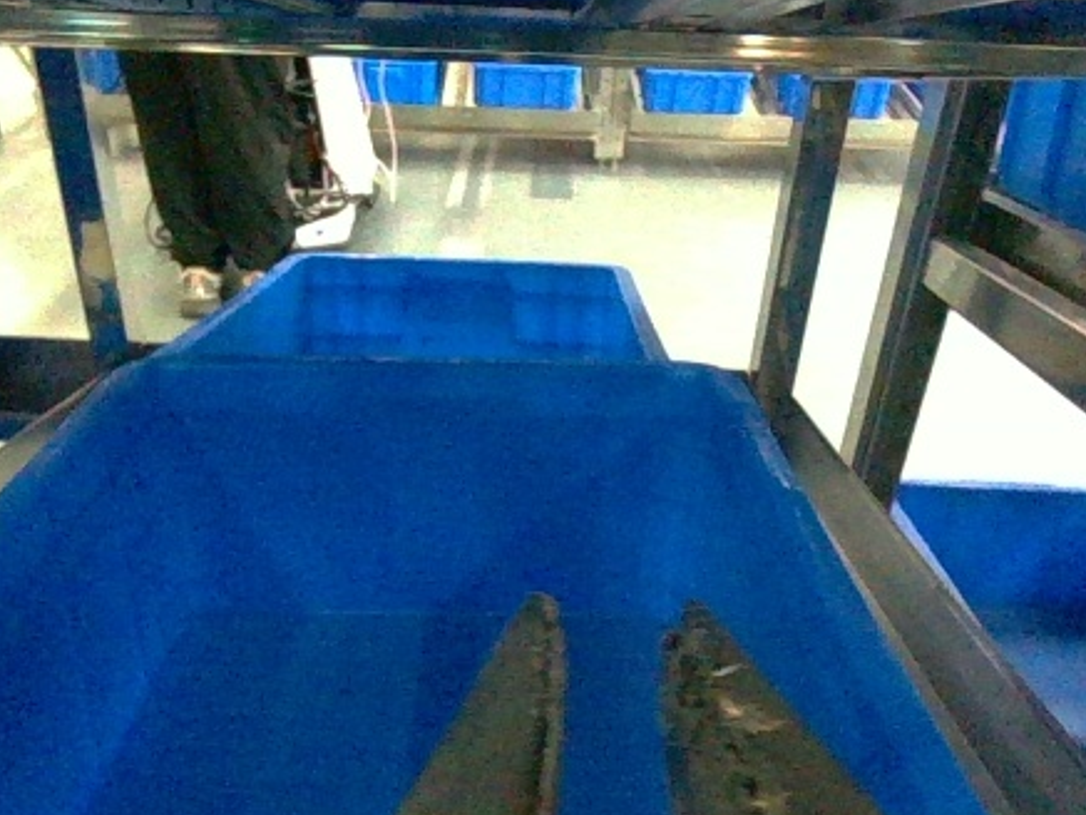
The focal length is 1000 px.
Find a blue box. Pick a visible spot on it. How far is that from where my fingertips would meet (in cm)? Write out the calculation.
Where the fingertips would meet: at (594, 639), depth: about 10.1 cm
Blue box: at (383, 306), depth: about 100.9 cm
Forward = object depth - fingertip depth = 100.9 - 10.1 = 90.8 cm
Right of the fingertips: about -13.2 cm
Down from the fingertips: about -13.2 cm
Total distance = sqrt(forward^2 + right^2 + down^2) = sqrt(90.8^2 + (-13.2)^2 + (-13.2)^2) = 92.7 cm
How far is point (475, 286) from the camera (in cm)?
100.8
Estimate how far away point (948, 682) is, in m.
0.535
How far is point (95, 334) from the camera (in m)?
0.977
